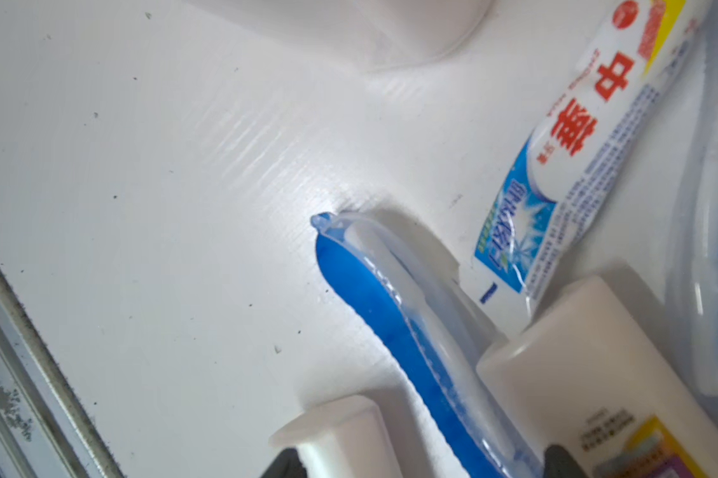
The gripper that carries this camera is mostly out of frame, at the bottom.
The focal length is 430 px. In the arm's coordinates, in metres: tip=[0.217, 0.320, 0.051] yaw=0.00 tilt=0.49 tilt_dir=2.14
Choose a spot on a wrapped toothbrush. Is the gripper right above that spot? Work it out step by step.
Wrapped toothbrush: pixel (409, 320)
Going straight down, the gripper lands at: (445, 412)
Gap right in the picture ≈ -0.011 m
Gap up in the picture ≈ 0.024 m
Picture right, in the arm's axes = (cos(yaw), sin(yaw)) = (cos(0.00), sin(0.00)) = (1.000, 0.000)
Picture up, in the arm's axes = (-sin(yaw), cos(yaw)) = (0.000, 1.000)
Move = gap right · picture right + gap up · picture up = -0.011 · (1.000, 0.000) + 0.024 · (0.000, 1.000) = (-0.011, 0.024) m
New position = tip + move = (0.217, 0.320) + (-0.011, 0.024) = (0.206, 0.344) m
Length of the move = √((-0.011)² + 0.024²) = 0.026 m
Lined up (within 0.02 m)? 0.026 ≥ 0.02, so no
